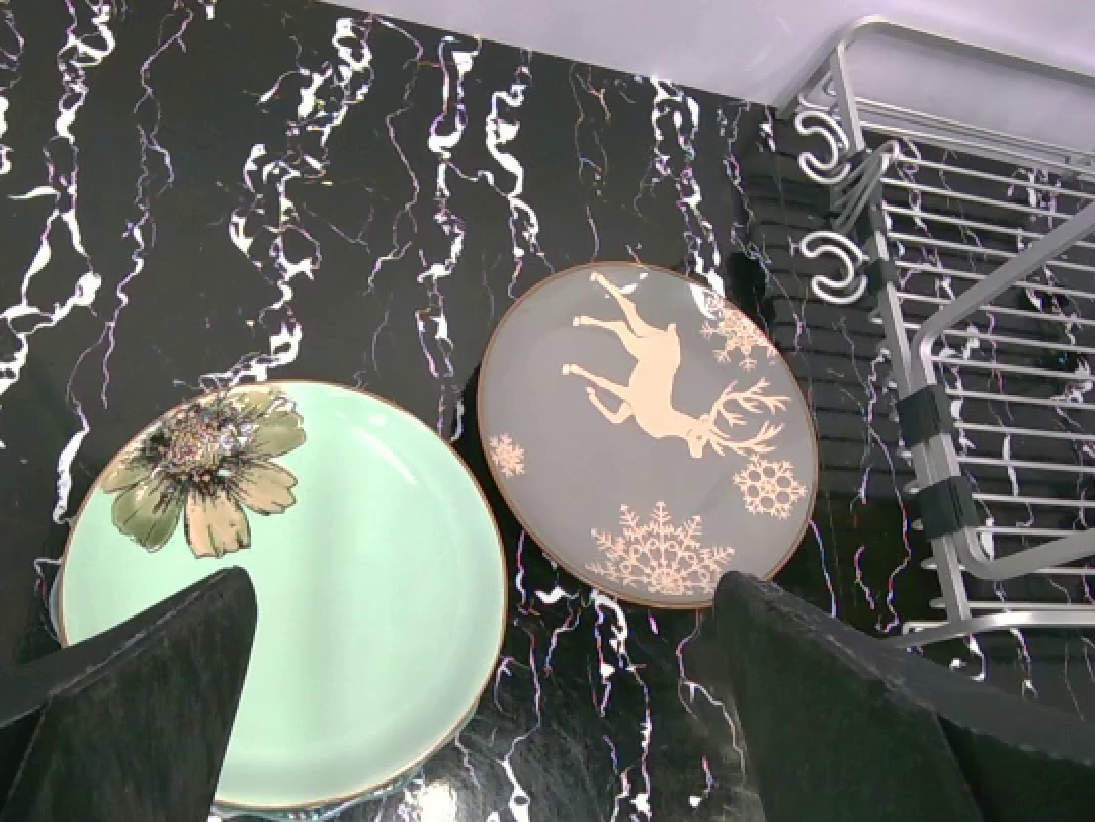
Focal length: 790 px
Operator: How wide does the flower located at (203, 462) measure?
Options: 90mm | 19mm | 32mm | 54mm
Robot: 90mm
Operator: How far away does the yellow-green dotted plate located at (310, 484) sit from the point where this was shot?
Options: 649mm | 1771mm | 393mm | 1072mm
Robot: 393mm
